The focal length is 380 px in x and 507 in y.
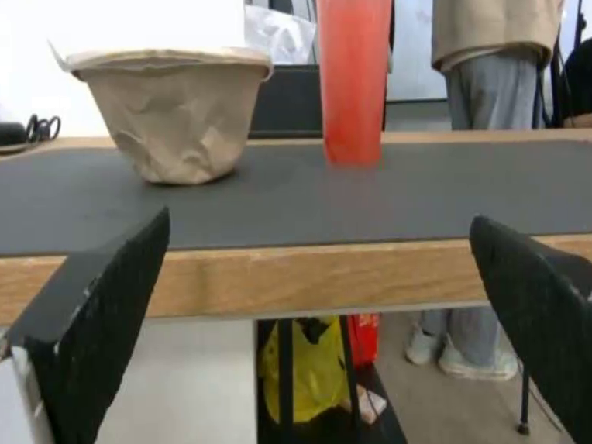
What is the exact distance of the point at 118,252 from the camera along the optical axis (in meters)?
0.10

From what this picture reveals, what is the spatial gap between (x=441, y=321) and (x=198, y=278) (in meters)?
1.52

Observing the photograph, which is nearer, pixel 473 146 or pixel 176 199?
pixel 176 199

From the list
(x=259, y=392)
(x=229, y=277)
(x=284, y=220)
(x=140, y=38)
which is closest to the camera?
(x=229, y=277)

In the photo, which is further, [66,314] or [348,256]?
[348,256]

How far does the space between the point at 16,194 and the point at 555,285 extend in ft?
1.08

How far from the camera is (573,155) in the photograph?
0.42 m

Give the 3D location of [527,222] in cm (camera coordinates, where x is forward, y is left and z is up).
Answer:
(20.8, -12.8, 0.0)

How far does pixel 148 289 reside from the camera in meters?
0.11

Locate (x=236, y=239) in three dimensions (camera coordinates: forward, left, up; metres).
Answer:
(0.189, 0.030, -0.007)

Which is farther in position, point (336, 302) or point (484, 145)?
point (484, 145)

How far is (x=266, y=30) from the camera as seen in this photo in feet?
2.18

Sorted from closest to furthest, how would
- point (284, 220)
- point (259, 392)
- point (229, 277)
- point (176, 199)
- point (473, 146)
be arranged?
point (229, 277), point (284, 220), point (176, 199), point (473, 146), point (259, 392)

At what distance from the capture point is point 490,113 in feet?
3.82

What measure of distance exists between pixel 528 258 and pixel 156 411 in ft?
3.23

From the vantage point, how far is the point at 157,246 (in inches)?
4.69

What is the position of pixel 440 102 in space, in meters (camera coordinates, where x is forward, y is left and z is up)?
(2.624, -1.002, 0.624)

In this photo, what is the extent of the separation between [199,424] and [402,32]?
224.3 centimetres

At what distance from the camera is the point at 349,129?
0.36 metres

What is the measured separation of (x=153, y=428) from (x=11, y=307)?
0.87m

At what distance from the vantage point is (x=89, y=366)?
0.08 m

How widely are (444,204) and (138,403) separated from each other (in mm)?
899

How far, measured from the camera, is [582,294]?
81mm
